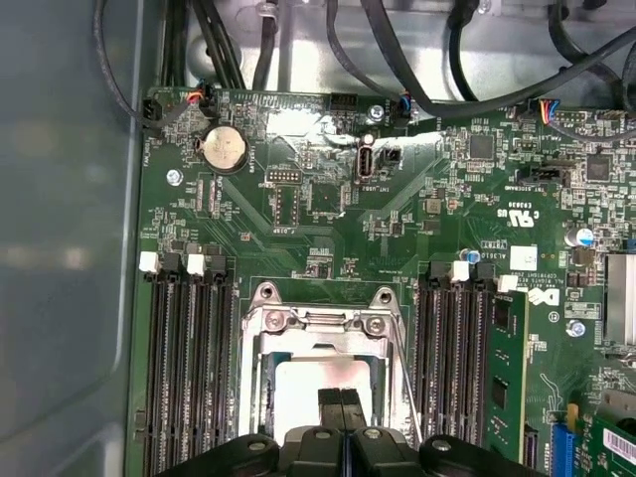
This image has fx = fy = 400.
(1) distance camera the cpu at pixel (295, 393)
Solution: Approximately 17.6cm
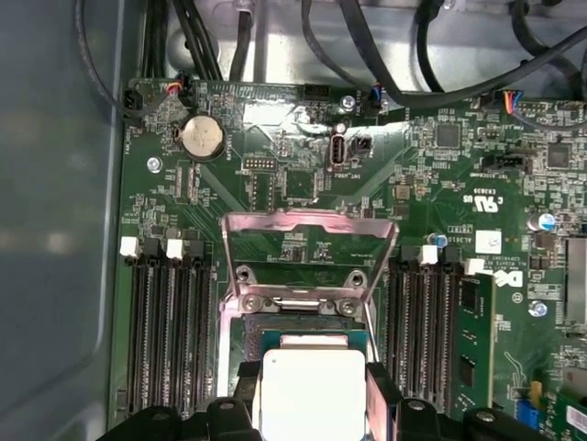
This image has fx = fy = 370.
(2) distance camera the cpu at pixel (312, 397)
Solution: Approximately 14.3cm
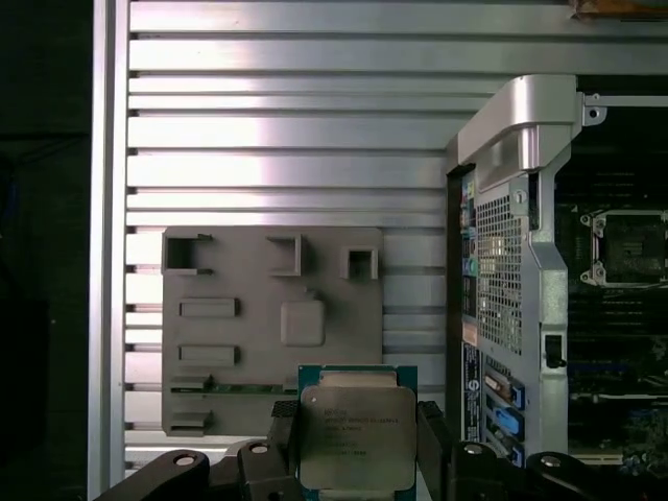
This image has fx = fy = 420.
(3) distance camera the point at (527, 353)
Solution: Approximately 26.3cm
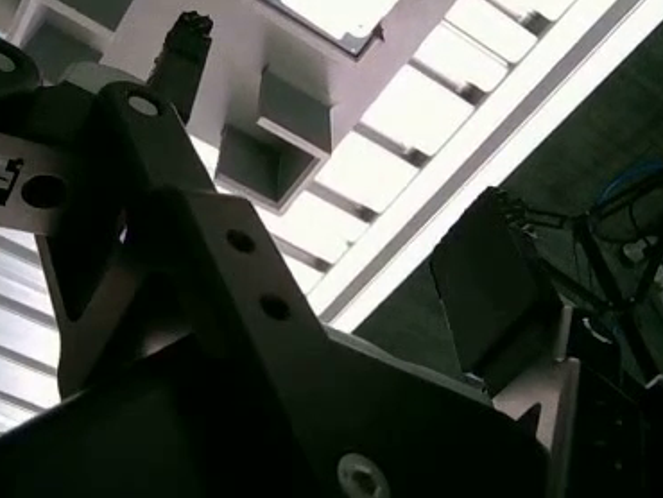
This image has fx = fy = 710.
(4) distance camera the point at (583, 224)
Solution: Approximately 127.1cm
